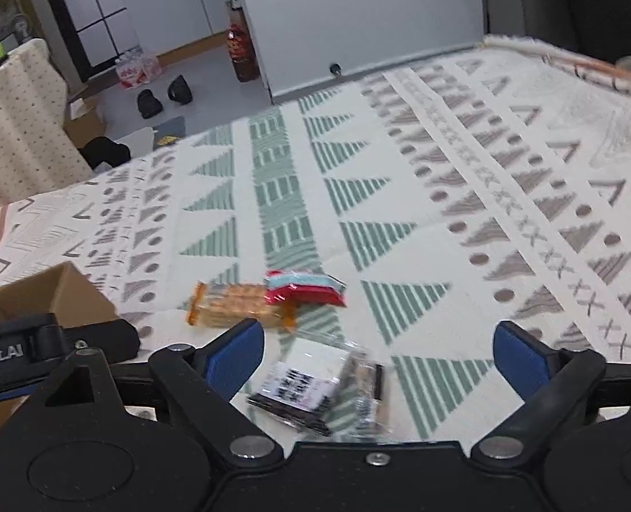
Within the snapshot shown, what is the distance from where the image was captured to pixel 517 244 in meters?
0.357

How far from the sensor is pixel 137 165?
0.662 metres

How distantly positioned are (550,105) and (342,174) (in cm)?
29.2

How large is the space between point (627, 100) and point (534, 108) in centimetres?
12.8

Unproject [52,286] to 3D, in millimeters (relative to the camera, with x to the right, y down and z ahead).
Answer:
(-270, 36, 372)

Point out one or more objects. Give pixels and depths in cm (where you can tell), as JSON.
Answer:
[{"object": "white-and-black packet", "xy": [303, 383], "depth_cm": 29.6}, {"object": "bed cover", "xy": [479, 218], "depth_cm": 39.1}, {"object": "red packet", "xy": [303, 289], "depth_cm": 36.0}, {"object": "cardboard box", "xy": [56, 295]}, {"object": "orange cracker pack", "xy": [232, 303], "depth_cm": 37.3}]

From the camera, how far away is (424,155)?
47.9cm

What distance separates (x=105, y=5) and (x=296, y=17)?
2154 mm

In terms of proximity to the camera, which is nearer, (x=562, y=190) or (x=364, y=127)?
(x=562, y=190)

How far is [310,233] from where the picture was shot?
1.451 feet

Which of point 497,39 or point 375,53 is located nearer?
point 497,39

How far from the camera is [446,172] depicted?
0.448 metres

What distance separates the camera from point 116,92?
2417mm

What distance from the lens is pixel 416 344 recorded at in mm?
321

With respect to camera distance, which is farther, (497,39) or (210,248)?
(497,39)

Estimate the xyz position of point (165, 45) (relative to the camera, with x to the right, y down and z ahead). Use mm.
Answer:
(-1035, -1349, 2434)

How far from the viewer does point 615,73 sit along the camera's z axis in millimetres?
436

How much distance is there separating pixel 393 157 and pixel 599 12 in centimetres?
47.5
